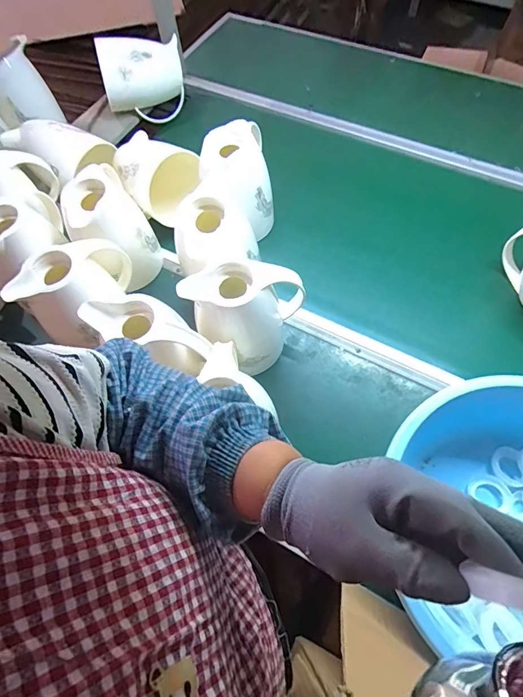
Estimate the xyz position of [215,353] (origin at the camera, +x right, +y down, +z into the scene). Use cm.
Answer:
(-6.1, 0.6, 53.2)

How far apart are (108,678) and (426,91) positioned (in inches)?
48.14

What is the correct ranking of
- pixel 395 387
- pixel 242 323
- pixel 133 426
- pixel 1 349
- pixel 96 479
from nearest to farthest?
pixel 96 479
pixel 1 349
pixel 133 426
pixel 242 323
pixel 395 387

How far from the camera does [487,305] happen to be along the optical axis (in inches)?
29.25

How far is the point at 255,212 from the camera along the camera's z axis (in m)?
0.71

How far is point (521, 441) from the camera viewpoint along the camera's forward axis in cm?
58.1

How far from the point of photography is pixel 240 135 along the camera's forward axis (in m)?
0.64

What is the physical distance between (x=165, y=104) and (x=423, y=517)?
874 mm

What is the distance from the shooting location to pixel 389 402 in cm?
65.7

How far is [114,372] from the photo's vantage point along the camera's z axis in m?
0.33

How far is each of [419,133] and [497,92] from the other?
189 mm

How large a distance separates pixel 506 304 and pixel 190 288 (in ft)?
1.90

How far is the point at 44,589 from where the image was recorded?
0.619 feet

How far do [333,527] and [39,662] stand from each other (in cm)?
14.8

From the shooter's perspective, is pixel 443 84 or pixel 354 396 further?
pixel 443 84

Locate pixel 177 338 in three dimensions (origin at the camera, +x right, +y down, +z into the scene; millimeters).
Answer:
(-109, -14, 524)

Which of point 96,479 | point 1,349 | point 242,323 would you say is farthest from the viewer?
point 242,323

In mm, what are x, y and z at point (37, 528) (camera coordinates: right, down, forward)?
(-109, 88, 196)

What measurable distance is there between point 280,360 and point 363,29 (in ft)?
5.62

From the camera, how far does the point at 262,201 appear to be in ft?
2.32

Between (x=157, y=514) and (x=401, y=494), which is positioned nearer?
(x=401, y=494)

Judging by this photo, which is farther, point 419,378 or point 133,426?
point 419,378

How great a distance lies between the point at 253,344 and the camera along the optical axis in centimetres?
60.8
